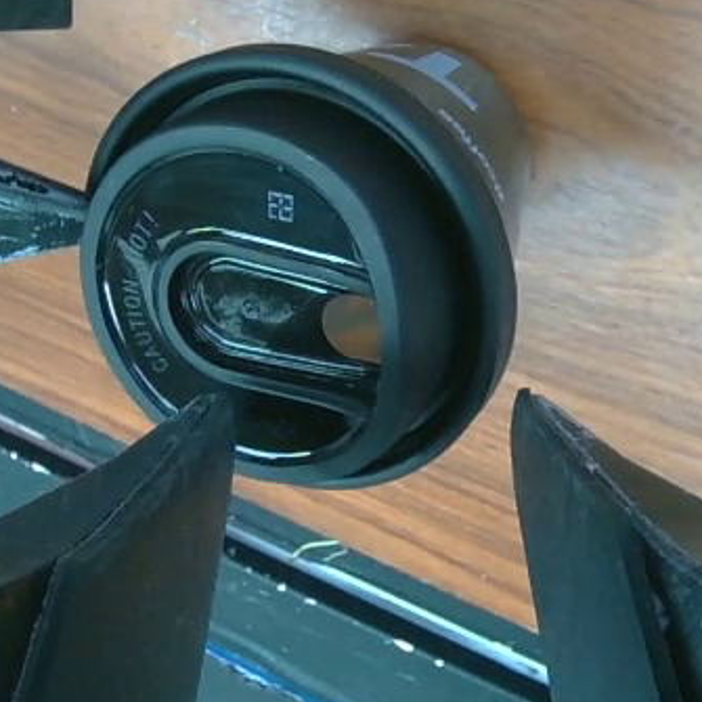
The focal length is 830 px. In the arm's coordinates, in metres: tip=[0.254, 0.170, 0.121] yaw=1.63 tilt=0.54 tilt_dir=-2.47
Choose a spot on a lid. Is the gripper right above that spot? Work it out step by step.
Lid: at (288, 290)
Going straight down, the gripper lands at: (369, 401)
Offset right in the image ≈ -0.014 m
Offset up in the image ≈ 0.021 m
Image right, in the arm's axes = (cos(yaw), sin(yaw)) = (cos(1.63), sin(1.63)) = (-0.059, 0.998)
Image up, in the arm's axes = (-sin(yaw), cos(yaw)) = (-0.998, -0.059)
Move = offset right × image right + offset up × image up = -0.014 × (-0.059, 0.998) + 0.021 × (-0.998, -0.059) = (-0.020, -0.015) m
Target = tip + move = (0.254, 0.170) + (-0.020, -0.015) = (0.234, 0.155) m
Length of the move = √((-0.020)² + (-0.015)²) = 0.025 m
Lined up (within 0.02 m)? 0.025 ≥ 0.02, so no
